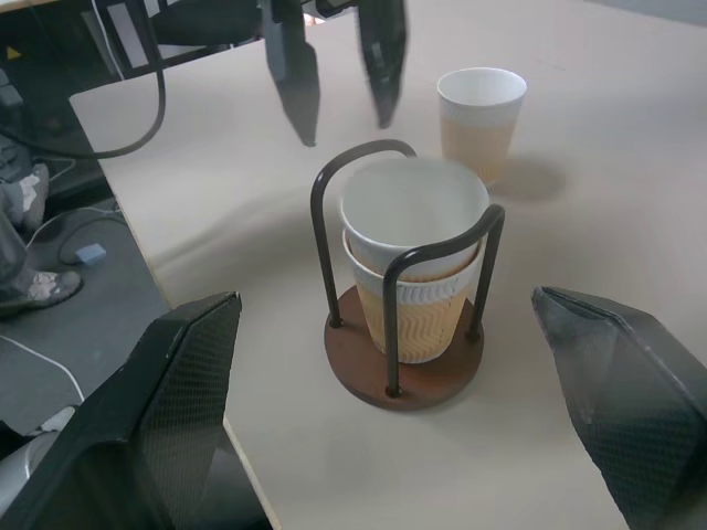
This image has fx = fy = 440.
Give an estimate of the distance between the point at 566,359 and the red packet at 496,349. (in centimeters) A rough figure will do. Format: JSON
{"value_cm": null}
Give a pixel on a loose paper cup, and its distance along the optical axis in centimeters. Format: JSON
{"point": [479, 119], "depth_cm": 35}
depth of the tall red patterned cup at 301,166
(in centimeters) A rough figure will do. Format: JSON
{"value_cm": null}
